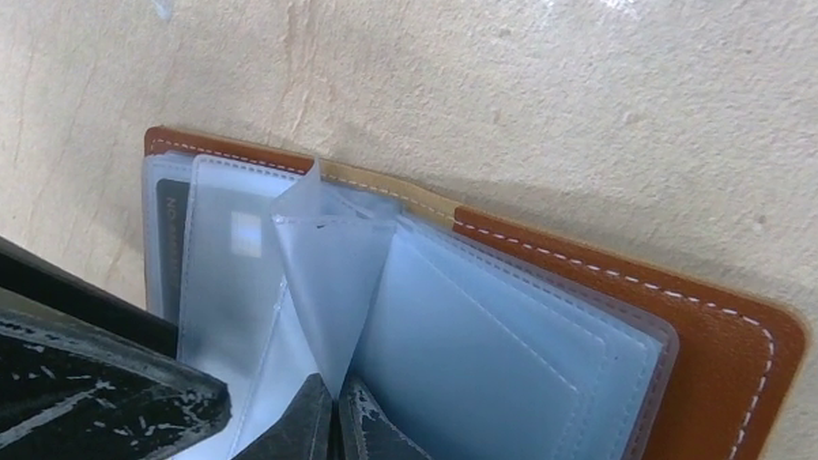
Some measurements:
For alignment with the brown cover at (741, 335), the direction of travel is right.
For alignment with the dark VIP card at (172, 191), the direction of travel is left.
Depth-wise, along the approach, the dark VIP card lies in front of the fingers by 4 cm.
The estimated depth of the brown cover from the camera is 9 cm.
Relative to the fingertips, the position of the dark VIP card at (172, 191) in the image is higher.
